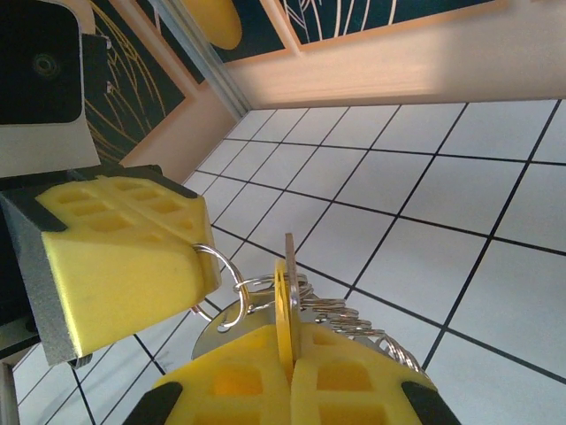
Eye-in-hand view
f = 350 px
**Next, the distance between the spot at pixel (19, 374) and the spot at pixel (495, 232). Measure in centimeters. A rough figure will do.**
roughly 76 centimeters

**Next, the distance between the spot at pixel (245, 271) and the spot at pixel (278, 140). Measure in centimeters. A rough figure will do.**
roughly 29 centimeters

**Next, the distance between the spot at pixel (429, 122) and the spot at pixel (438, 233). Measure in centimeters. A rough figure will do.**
roughly 19 centimeters

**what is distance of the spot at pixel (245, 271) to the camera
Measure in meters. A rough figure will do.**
Estimated at 0.47 meters.

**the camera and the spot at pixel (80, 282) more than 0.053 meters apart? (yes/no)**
yes

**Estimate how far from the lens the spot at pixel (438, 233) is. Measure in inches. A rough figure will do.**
Estimated at 14 inches.

